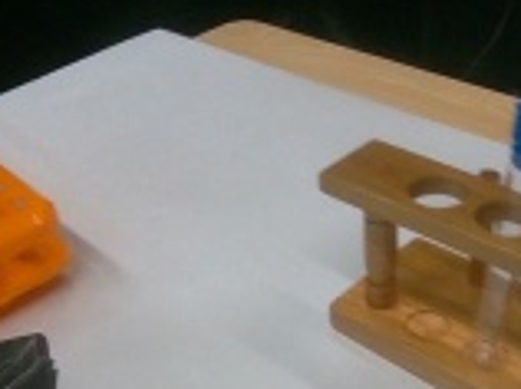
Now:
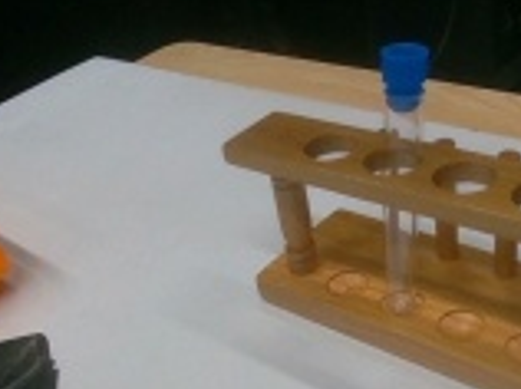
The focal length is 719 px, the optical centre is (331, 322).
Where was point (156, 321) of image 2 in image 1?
[220, 338]
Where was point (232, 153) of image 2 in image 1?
[327, 182]
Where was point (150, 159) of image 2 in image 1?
[214, 152]
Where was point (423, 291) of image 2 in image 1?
[507, 344]
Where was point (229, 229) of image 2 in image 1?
[297, 242]
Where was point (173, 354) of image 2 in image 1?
[238, 378]
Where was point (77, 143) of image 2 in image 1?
[138, 124]
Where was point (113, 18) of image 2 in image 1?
out of view
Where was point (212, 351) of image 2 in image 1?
[279, 379]
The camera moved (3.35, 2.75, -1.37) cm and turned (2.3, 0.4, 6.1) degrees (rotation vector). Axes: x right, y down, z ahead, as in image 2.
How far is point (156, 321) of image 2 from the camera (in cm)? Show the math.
In image 1: (220, 338)
Lens distortion: small
Corrected for the turn = (220, 338) rotated by (-2.3, -0.4, -6.1) degrees = (219, 379)
Disparity in x = 219 - 156 = 63 px
Pixels from centre = 219 - 331 = -112 px
Depth = (focal length · move right - pixels from centre · move ahead) / disparity = (719 · 3.35 - (-112) · (-1.37)) / 63 = (2408.65 - 153.44) / 63 = 2255.21 / 63 = 35.8 cm
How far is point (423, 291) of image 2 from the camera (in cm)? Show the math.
In image 1: (507, 344)
Lens distortion: small
Corrected for the turn = (507, 344) rotated by (-2.3, -0.4, -6.1) degrees = (505, 354)
Disparity in x = 505 - 423 = 82 px
Pixels from centre = 505 - 331 = 174 px
Depth = (focal length · move right - pixels from centre · move ahead) / disparity = (719 · 3.35 - 174 · (-1.37)) / 82 = (2408.65 - (-238.38)) / 82 = 2647.03 / 82 = 32.3 cm
